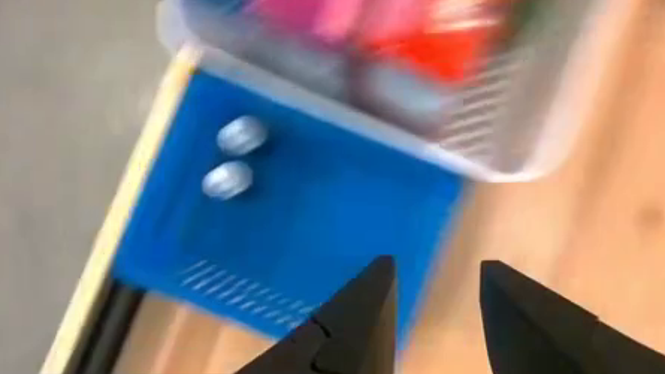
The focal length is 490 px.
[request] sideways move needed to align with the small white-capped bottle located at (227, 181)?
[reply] left 0.103 m
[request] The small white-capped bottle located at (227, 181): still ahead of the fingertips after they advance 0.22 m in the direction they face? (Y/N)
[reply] N
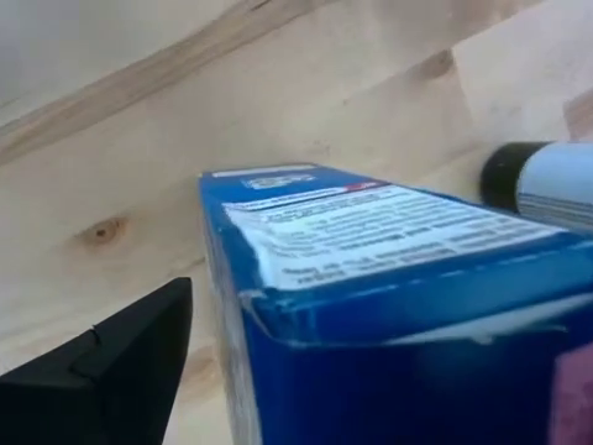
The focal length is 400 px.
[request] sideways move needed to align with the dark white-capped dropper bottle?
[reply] right 0.095 m
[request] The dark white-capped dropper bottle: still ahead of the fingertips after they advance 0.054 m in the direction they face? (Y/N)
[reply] N
